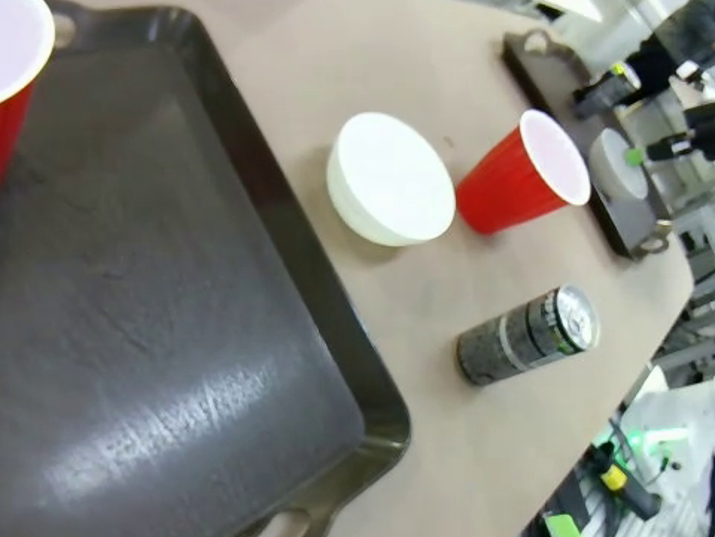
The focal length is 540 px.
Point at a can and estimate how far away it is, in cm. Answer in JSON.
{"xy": [553, 327], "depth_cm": 36.7}
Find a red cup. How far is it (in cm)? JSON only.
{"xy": [534, 173], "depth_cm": 43.3}
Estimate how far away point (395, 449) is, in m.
0.358
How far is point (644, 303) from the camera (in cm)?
73.7
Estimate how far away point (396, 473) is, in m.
0.381
